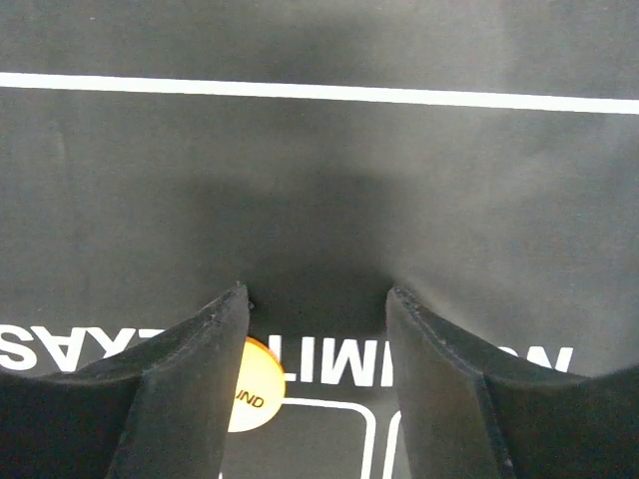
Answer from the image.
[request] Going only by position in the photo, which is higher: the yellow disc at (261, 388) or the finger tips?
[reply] The finger tips
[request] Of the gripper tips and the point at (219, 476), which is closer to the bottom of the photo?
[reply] The point at (219, 476)
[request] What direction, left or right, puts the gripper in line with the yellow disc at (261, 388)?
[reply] Left
